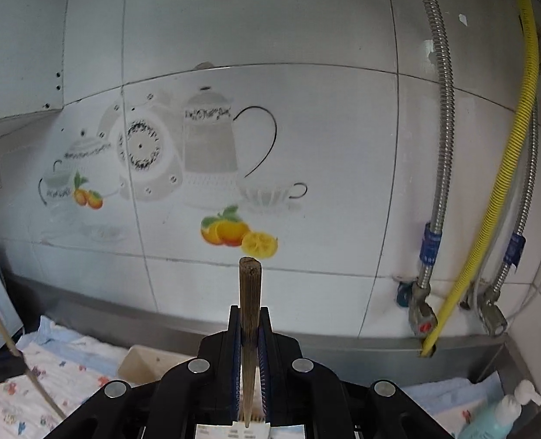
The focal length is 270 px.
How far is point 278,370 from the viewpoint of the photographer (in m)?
0.071

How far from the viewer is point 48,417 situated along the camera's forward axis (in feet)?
0.788

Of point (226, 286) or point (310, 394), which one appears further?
point (226, 286)

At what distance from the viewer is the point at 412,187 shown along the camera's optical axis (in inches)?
11.07

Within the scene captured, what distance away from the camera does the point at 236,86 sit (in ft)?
0.886

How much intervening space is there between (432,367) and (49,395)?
697 millimetres

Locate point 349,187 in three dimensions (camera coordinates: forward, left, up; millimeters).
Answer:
(294, -90, 37)

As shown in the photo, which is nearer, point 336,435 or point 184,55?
point 336,435

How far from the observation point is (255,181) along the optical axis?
12.08 inches

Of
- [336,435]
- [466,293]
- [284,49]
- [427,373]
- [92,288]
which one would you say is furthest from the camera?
[92,288]

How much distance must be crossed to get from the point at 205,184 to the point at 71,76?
11.04 inches

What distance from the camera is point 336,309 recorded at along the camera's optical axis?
1.161ft

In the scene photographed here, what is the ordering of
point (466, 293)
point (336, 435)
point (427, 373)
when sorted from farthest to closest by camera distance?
point (427, 373) > point (466, 293) > point (336, 435)

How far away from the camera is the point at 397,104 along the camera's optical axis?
252mm

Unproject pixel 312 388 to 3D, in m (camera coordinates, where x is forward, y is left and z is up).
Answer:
(0.061, -0.012, -0.045)

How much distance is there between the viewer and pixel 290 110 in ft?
0.895

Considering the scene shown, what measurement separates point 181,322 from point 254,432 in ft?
0.686

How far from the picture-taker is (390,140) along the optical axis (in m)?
0.268

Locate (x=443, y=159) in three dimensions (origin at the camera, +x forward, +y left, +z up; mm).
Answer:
(227, -176, 65)

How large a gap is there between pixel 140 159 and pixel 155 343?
306mm

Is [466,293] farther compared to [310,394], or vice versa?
[466,293]

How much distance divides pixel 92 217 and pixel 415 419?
44.8 cm

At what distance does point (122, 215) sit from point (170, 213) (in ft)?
0.270
